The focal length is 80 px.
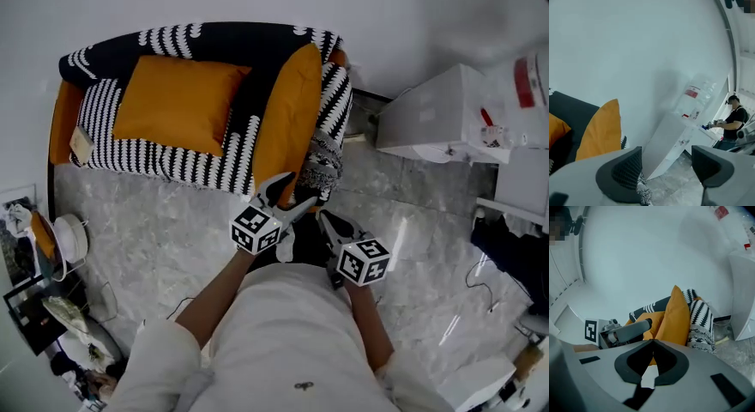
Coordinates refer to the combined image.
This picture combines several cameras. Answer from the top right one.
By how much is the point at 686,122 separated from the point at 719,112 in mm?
2975

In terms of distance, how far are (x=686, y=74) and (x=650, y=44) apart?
46.5 centimetres

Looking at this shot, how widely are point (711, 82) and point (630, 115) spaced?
797 millimetres

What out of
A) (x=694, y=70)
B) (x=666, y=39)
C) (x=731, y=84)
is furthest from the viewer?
(x=731, y=84)

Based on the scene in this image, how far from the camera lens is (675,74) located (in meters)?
0.690

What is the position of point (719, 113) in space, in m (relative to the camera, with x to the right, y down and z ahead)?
(2.719, 0.381, 2.331)

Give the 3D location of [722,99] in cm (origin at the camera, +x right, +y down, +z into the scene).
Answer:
(256.0, -18.0, 207.8)

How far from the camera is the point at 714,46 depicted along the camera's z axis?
753mm

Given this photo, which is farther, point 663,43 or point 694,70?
point 694,70

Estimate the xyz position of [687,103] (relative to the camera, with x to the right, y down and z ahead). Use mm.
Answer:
(323, -1, 644)

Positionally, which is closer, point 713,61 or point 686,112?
point 686,112

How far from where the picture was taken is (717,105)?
2.012 metres

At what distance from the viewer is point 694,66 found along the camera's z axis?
748 millimetres

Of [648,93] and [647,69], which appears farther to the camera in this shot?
[648,93]

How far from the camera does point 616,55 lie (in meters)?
0.455

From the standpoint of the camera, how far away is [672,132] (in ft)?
2.039

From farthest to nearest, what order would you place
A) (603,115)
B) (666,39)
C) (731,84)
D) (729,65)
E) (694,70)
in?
(731,84) → (729,65) → (694,70) → (666,39) → (603,115)

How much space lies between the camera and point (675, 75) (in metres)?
0.690

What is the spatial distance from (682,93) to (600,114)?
0.759 meters

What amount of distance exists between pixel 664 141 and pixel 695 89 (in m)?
0.560

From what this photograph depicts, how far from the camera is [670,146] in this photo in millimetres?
584

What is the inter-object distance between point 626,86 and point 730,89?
341.6cm

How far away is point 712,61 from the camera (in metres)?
0.847
